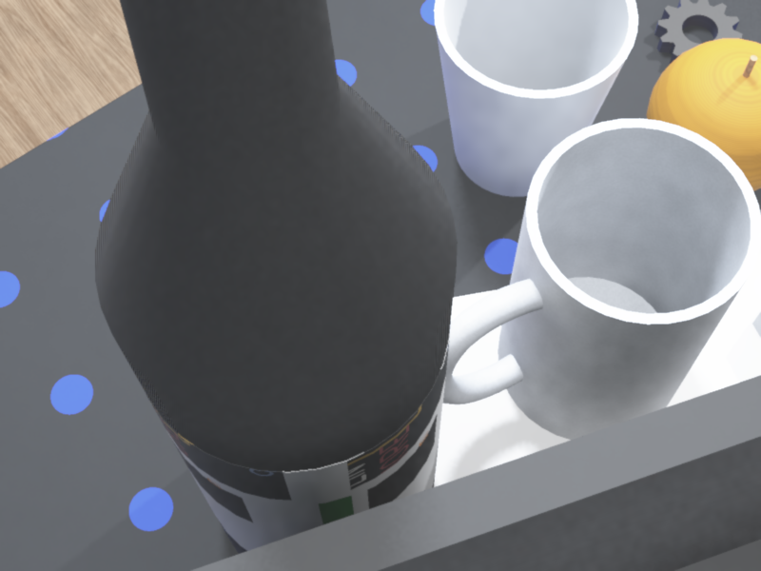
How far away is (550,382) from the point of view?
0.379 meters

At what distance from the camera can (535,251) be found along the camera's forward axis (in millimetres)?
328

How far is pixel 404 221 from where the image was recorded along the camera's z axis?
0.216 metres

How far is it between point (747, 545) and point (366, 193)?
254 millimetres

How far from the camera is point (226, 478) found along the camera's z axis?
0.896 ft

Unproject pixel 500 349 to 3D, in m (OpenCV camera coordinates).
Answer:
(0.044, 0.023, 0.418)

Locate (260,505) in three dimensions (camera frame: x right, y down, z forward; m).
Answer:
(-0.030, 0.055, 0.288)

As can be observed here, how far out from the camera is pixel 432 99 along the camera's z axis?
1.578 ft

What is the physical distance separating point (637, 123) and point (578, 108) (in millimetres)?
50

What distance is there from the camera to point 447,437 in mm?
416

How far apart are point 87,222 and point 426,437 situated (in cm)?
21.8

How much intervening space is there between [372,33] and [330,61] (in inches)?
12.83

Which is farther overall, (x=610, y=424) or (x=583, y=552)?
(x=610, y=424)

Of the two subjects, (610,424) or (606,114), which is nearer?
(610,424)

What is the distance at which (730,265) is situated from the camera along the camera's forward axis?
13.82 inches

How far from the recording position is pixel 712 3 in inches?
19.71
